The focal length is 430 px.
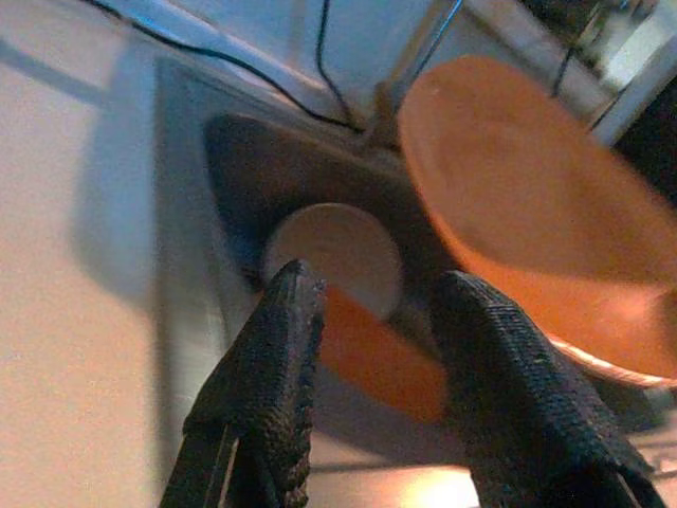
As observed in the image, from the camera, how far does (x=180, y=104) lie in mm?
349

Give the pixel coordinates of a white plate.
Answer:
[333, 254]

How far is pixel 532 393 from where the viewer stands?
2.45 inches

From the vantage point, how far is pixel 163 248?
7.40 inches

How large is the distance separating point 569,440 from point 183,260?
0.540 ft

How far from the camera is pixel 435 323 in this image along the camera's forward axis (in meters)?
0.095

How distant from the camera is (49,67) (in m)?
0.283

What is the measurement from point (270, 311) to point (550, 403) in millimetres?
46

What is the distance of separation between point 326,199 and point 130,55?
268mm

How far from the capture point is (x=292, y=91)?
541mm

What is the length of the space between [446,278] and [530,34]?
61.1 centimetres

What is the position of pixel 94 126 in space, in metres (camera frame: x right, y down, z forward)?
(-0.144, -0.080, 0.255)

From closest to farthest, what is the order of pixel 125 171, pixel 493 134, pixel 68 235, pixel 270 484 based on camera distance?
pixel 270 484 < pixel 68 235 < pixel 125 171 < pixel 493 134

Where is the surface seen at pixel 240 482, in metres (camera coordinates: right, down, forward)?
(-0.013, 0.029, 0.056)

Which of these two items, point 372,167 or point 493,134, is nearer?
point 493,134

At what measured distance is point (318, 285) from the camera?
0.098 metres

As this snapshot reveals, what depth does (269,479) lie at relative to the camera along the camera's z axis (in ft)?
0.189

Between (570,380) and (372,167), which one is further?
(372,167)

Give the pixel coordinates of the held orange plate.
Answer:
[529, 245]
